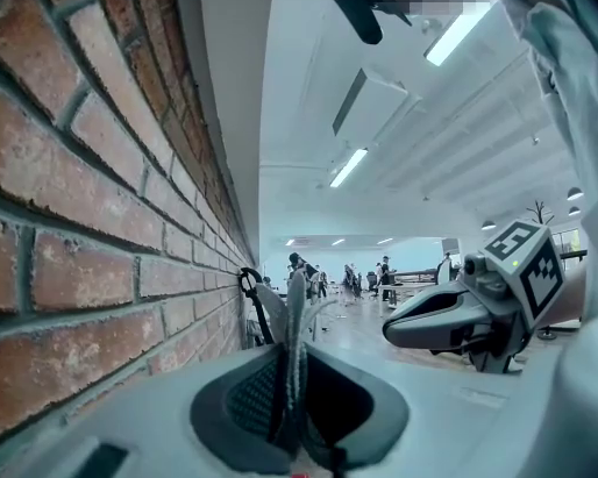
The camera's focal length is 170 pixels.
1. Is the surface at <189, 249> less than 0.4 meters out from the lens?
yes
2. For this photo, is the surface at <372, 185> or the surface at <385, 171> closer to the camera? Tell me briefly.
The surface at <385, 171> is nearer.
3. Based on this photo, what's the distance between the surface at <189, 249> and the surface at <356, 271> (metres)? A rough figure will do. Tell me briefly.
approx 5.0 meters
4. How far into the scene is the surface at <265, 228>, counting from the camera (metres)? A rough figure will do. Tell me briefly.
It's roughly 4.1 meters from the lens.
